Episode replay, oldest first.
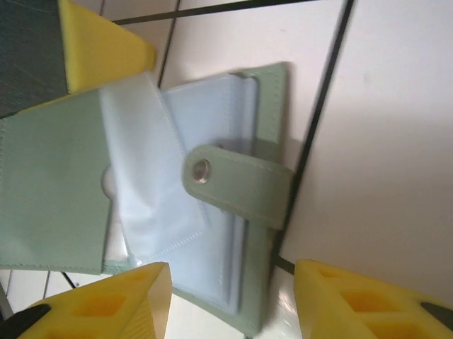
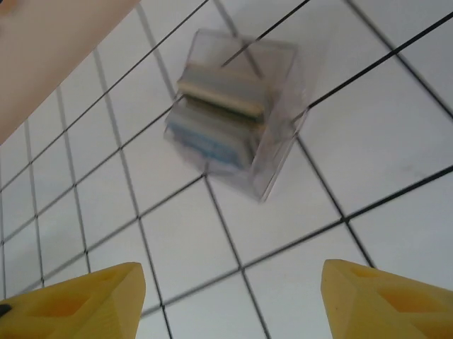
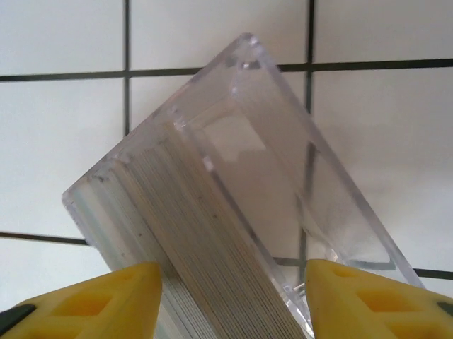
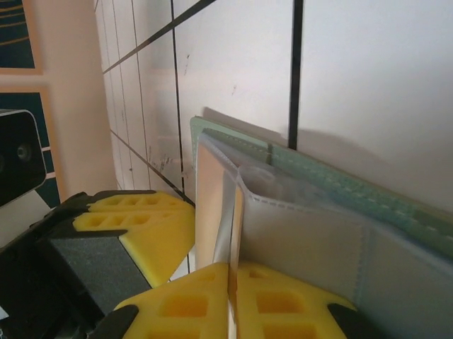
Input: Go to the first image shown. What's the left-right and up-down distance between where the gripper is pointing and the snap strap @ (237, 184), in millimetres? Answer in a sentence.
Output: Getting the TCP in line with the snap strap @ (237, 184) takes 2 mm right and 22 mm up.
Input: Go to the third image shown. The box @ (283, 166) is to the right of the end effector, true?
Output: Yes.
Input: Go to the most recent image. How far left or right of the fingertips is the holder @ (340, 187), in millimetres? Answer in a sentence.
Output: The TCP must translate sideways to align with the holder @ (340, 187), by 25 mm right.
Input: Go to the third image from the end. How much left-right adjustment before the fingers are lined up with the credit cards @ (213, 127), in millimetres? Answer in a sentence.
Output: The left/right displacement of the credit cards @ (213, 127) relative to the tool tip is 13 mm left.
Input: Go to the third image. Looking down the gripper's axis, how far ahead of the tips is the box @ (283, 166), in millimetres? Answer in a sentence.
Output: Along where the gripper points, the separation between its tips and the box @ (283, 166) is 59 mm.
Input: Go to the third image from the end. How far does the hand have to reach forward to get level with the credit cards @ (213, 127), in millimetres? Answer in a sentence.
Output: The along-axis distance from the fingertips to the credit cards @ (213, 127) works out to 140 mm.
